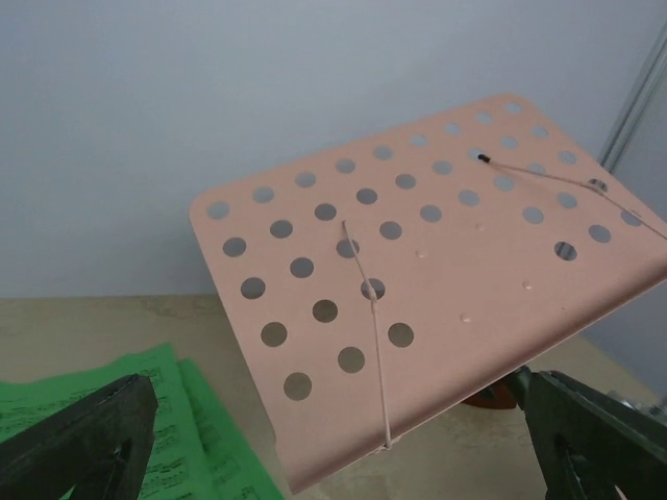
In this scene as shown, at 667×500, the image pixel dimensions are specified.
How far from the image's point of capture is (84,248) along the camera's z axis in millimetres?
590

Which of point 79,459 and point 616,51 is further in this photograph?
point 616,51

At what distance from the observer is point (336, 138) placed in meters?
0.63

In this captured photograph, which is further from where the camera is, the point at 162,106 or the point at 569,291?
the point at 162,106

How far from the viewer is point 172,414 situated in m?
0.47

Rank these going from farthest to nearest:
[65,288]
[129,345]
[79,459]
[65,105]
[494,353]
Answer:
[65,288], [129,345], [65,105], [494,353], [79,459]

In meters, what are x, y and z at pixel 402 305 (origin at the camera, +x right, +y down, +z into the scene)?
(0.053, 0.042, 0.317)

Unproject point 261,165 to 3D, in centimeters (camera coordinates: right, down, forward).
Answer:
(-11.1, -13.0, 61.4)

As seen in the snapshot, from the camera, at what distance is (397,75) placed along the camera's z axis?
613 millimetres

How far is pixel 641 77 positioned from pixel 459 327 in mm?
769

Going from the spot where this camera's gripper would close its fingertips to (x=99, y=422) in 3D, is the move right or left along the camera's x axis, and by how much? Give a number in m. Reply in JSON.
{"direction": "left", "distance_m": 0.044}

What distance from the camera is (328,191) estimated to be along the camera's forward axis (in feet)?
1.21

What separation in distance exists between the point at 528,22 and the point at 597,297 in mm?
517

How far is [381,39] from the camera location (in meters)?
0.58

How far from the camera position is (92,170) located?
1.778 feet

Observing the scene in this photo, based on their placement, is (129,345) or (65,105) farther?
(129,345)

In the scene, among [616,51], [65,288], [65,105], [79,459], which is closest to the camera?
[79,459]

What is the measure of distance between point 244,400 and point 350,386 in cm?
27.8

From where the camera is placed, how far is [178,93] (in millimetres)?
529

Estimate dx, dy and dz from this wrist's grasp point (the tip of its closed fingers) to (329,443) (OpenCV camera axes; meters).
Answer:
(-0.005, 0.092, 0.171)

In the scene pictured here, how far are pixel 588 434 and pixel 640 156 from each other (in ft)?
3.03

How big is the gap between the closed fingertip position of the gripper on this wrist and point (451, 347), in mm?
229

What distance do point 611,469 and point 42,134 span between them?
0.63m

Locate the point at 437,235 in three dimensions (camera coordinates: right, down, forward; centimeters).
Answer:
(8.8, -1.3, 35.0)

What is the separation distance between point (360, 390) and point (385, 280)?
8.8 cm

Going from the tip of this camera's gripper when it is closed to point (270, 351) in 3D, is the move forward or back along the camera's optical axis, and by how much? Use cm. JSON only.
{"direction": "forward", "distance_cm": 19.5}

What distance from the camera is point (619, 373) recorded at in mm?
726
